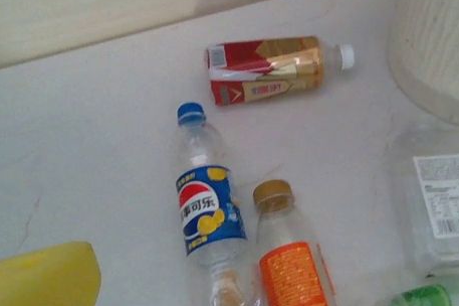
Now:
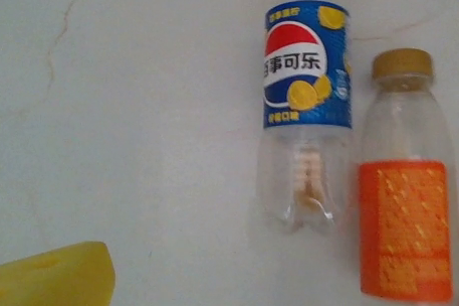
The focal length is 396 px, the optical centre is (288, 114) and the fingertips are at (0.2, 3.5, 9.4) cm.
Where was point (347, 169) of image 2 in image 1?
[248, 267]
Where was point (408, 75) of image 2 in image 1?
[274, 196]
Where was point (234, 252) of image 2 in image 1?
out of view
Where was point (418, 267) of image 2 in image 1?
out of view
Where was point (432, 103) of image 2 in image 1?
[295, 210]
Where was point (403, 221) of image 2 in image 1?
[289, 286]
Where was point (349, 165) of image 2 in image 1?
[251, 266]
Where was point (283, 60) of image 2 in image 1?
[191, 207]
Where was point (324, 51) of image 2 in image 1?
[216, 194]
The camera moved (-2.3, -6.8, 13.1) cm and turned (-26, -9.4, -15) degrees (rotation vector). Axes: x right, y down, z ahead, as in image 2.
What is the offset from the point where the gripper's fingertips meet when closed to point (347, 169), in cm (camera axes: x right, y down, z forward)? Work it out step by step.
Match in image 1: (248, 267)
Lens distortion: small
With the camera's turn undone = (248, 267) rotated by (26, 9.4, 15) degrees = (301, 75)
Shift in y = 75 − 169 = -94 px
Pixels from centre = 75 − 114 = -39 px
Depth = (focal length × move down − pixels from centre × move ahead) / shift = (396 × (-6.8) − (-39) × 13.1) / (-94) = (-2692.8 − (-510.9)) / (-94) = -2181.9 / (-94) = 23.2 cm
Right of the camera = (x − centre x) × depth / focal length = (347 − 288) × 23.2 / 396 = 3.5 cm
Down from the camera = (y − centre y) × depth / focal length = (169 − 114) × 23.2 / 396 = 3.2 cm
From the fingertips = (right, down, depth) − fingertips = (3.5, 3.2, 23.2) − (0.2, 3.5, 9.4) = (3.3, -0.3, 13.8) cm
Would closing now pinch that exact spot? no
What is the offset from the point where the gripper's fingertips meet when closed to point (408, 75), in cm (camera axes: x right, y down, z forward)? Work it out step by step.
Match in image 1: (274, 196)
Lens distortion: small
With the camera's turn undone = (274, 196) rotated by (26, 9.4, 15) degrees = (343, 17)
Shift in x = 343 − 408 = -65 px
Pixels from centre = 343 − 288 = 55 px
Depth = (focal length × move right − pixels from centre × move ahead) / shift = (396 × (-2.3) − 55 × 13.1) / (-65) = (-910.8 − 720.5) / (-65) = -1631.3 / (-65) = 25.1 cm
Right of the camera = (x − centre x) × depth / focal length = (408 − 288) × 25.1 / 396 = 7.6 cm
Down from the camera = (y − centre y) × depth / focal length = (75 − 114) × 25.1 / 396 = -2.5 cm
From the fingertips = (right, down, depth) − fingertips = (7.6, -2.5, 25.1) − (0.2, 3.5, 9.4) = (7.4, -6.0, 15.7) cm
Would closing now pinch that exact spot? no
